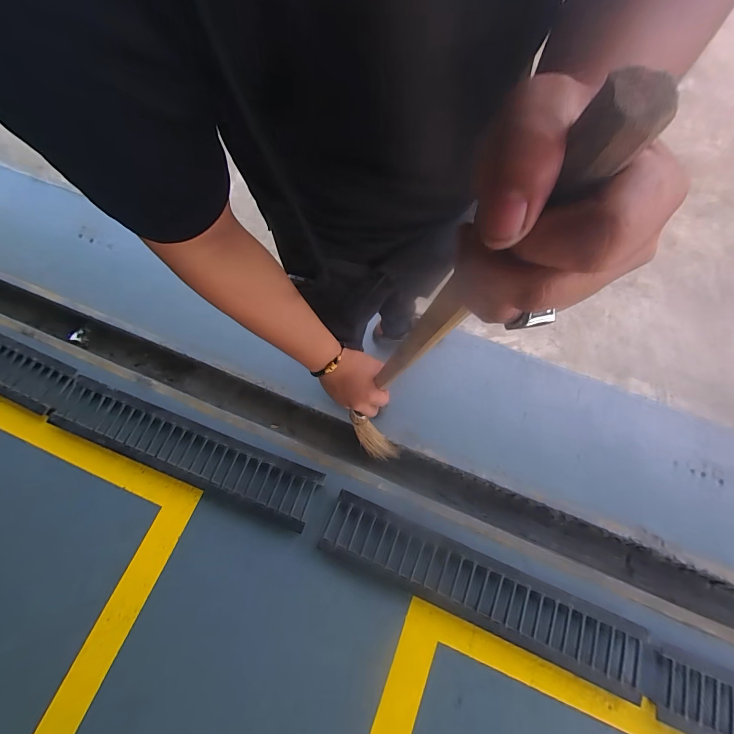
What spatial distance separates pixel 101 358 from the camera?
1.317 m

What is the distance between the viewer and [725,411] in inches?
49.26

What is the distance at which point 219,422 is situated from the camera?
1.175 meters

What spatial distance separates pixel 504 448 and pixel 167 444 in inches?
45.50

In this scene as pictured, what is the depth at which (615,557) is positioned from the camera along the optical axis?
114.9cm

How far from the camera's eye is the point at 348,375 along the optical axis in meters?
0.499

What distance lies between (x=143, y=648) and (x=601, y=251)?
134.7cm

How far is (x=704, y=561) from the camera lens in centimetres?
106.8

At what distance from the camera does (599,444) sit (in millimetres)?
1193

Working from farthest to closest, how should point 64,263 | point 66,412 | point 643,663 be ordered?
point 64,263 > point 66,412 > point 643,663

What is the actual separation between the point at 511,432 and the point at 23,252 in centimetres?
199.8

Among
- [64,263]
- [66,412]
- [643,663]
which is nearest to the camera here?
[643,663]

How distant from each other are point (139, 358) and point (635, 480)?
189.1 centimetres

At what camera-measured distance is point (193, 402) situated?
1.222 metres

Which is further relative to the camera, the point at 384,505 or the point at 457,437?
the point at 457,437

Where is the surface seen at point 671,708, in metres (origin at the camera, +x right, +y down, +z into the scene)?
(0.831, 0.933, 0.933)

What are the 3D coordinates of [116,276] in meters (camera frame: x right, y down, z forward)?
(-1.018, -0.369, 1.386)

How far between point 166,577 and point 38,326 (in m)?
1.124

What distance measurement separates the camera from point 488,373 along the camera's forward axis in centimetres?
132.3

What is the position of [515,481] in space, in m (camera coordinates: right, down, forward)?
(0.497, 0.384, 1.141)

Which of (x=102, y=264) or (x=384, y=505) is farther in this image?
(x=102, y=264)

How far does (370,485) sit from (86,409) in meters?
1.013

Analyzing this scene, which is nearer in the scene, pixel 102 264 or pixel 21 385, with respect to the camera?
pixel 21 385
